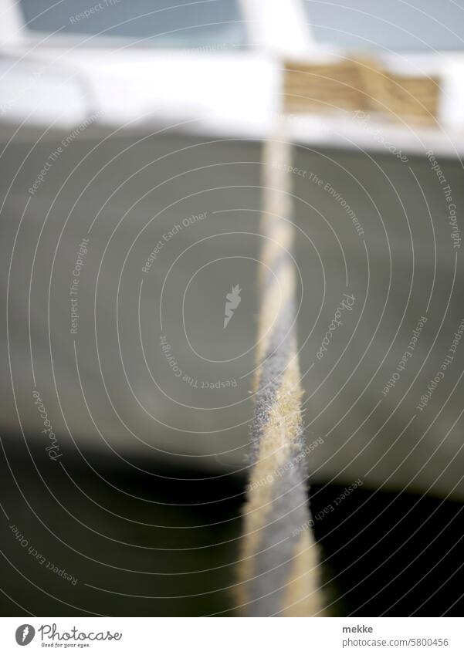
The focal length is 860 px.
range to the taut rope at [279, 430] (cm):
91.3
